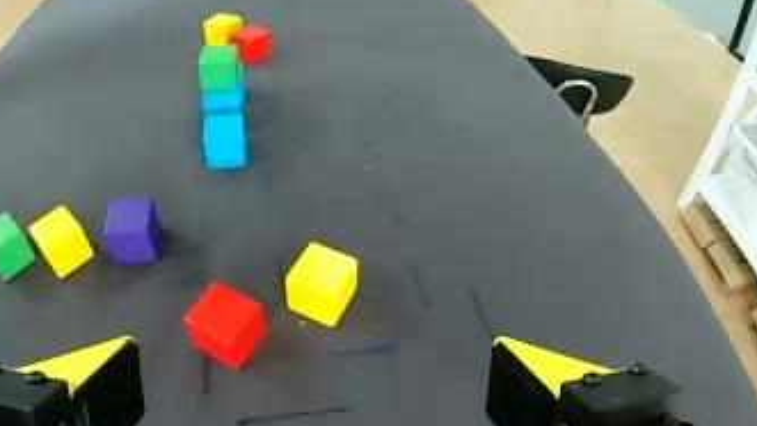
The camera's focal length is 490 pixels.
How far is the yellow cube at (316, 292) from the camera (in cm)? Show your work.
Actual span ≈ 4.3 cm
Edge pixels: (304, 318), (338, 250)
Span in the image = √((338 - 304)² + (318 - 250)²) = 76 px
Depth = focal length · actual span / span in the image = 490 · 4.3 / 76 = 27.7 cm
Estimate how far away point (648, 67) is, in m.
2.213
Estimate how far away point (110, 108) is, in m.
0.434
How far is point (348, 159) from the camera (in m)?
0.378
